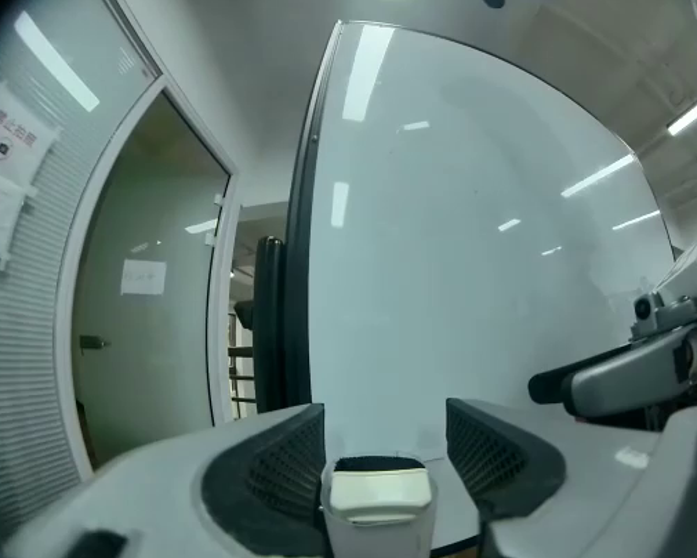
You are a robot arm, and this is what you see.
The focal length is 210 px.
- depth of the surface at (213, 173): 1400 mm
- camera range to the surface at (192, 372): 1133 mm
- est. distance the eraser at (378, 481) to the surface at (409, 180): 230 mm
